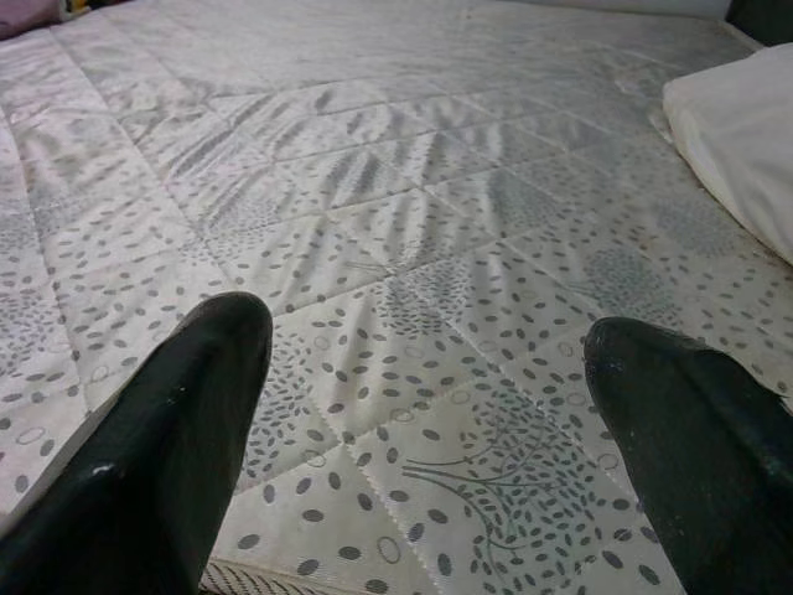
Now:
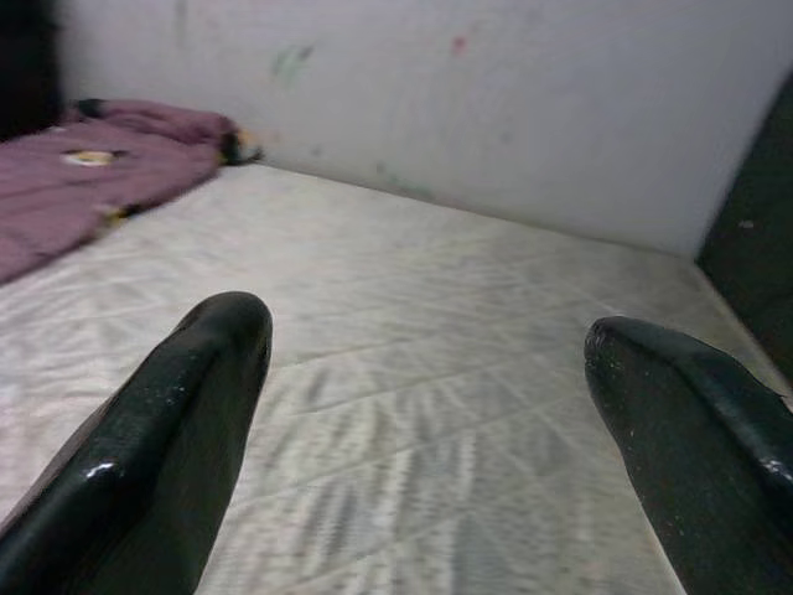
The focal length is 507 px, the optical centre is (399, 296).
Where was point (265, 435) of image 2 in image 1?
[275, 128]
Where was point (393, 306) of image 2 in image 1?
[397, 53]
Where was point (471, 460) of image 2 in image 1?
[498, 138]
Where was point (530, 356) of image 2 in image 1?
[551, 79]
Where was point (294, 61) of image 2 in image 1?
out of view
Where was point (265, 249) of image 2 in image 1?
[252, 21]
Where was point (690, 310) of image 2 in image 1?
[722, 49]
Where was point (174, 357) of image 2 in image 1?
on the gripper
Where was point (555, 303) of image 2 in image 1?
[573, 47]
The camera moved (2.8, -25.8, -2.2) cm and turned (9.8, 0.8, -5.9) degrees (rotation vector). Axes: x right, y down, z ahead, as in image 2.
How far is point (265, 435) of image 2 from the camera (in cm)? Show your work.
Same point in image 1: (275, 128)
Lens distortion: small
With the camera's turn undone = (275, 128) rotated by (-9.8, -0.8, 5.9) degrees = (286, 208)
Parallax in y = 208 - 435 = -227 px
Pixels from centre = 208 - 296 = -88 px
Depth = (focal length * move down - pixels from centre * move ahead) / parallax = (507 * (-25.8) - (-88) * (-2.2)) / (-227) = (-13080.6 - 193.6) / (-227) = -13274.2 / (-227) = 58.5 cm
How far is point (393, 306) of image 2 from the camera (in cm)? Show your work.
Same point in image 1: (397, 53)
Lens distortion: small
With the camera's turn undone = (397, 53) rotated by (-9.8, -0.8, 5.9) degrees = (409, 153)
Parallax in y = 153 - 306 = -153 px
Pixels from centre = 153 - 296 = -143 px
Depth = (focal length * move down - pixels from centre * move ahead) / parallax = (507 * (-25.8) - (-143) * (-2.2)) / (-153) = (-13080.6 - 314.6) / (-153) = -13395.2 / (-153) = 87.6 cm
